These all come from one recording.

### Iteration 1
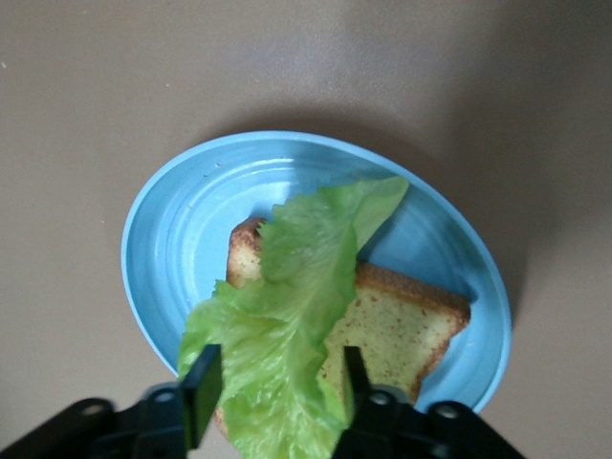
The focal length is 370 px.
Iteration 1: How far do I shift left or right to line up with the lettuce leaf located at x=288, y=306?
right: 0.002m

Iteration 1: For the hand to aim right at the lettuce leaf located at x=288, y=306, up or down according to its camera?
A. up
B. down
A


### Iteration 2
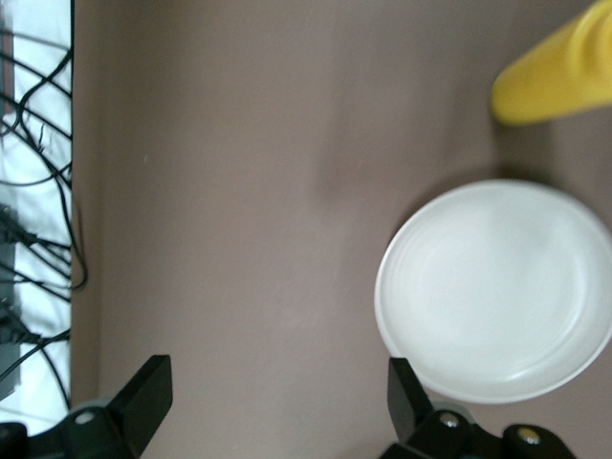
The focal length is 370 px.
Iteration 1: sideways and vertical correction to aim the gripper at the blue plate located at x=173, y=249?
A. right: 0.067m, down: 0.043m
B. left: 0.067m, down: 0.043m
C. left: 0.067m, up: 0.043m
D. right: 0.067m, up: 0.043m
C

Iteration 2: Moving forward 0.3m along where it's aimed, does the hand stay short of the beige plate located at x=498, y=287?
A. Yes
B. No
B

